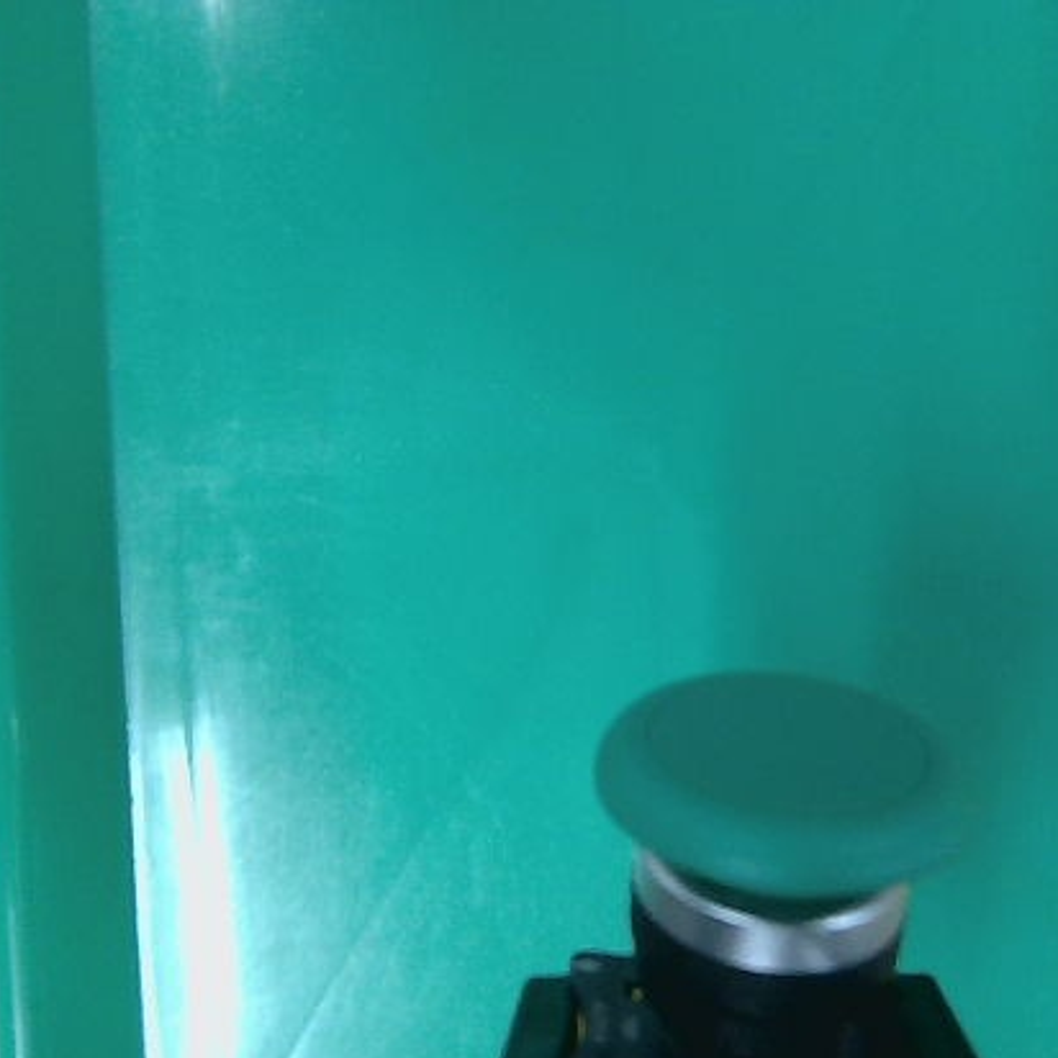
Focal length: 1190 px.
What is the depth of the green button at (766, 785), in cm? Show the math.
Real size ≈ 3.9 cm
Opposite edges: (599, 785), (941, 785)
Size in pixels = 941 − 599 = 342 px
Depth = focal length × real size / size in pixels = 1190 × 3.9 / 342 = 13.6 cm
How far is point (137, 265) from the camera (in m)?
0.23
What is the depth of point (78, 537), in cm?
22.6
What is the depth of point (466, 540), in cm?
23.6
